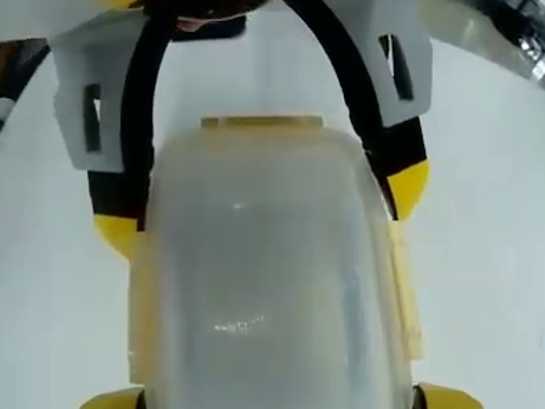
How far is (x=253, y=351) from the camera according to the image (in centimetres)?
14.4

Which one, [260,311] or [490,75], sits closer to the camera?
[260,311]

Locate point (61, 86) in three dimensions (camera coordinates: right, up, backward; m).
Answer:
(-0.072, 0.044, -0.077)

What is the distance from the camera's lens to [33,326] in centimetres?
15.1

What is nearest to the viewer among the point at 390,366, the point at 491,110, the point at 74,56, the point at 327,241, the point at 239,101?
the point at 74,56

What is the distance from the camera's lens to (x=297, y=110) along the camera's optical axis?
254 mm

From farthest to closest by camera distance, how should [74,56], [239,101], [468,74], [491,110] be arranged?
[468,74]
[491,110]
[239,101]
[74,56]

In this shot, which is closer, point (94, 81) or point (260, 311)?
point (94, 81)

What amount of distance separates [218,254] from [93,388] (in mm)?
127

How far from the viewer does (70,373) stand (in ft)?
0.460

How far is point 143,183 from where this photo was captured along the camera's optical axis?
0.113 metres

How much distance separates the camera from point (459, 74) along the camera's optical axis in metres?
0.338

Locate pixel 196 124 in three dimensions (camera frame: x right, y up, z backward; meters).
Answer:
(-0.064, 0.070, -0.238)

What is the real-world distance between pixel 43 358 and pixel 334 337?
203 mm

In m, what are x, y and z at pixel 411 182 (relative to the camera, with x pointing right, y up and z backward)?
(0.058, 0.011, -0.115)

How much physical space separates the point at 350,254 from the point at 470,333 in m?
0.124

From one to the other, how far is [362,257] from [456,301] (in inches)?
3.79

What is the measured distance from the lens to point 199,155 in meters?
0.190

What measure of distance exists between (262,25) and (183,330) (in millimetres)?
352

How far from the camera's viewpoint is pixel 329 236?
6.89 inches

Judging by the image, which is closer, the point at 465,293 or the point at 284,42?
the point at 465,293

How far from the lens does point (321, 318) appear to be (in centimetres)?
15.3

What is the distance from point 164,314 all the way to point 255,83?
21.8 centimetres
